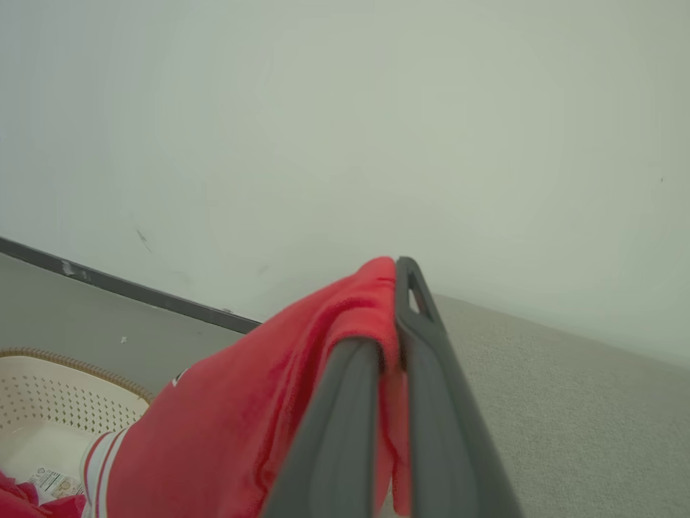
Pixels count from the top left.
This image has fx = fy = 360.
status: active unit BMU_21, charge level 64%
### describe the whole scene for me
a dark grey gripper is holding up a piece of red fabric with some white stripes on it. on the left there's a cream basket with small holes, with more red fabric and a printed label in it. behind them are a grey surface and a plain pale wall.

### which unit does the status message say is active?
BMU_21

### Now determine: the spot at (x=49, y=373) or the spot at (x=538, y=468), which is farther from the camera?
spot at (x=49, y=373)

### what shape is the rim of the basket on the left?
the part of the rim you can see is curved and rounded.

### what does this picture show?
it shows a gripper holding red fabric next to a cream basket, with a pale wall behind.

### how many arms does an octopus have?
eight arms

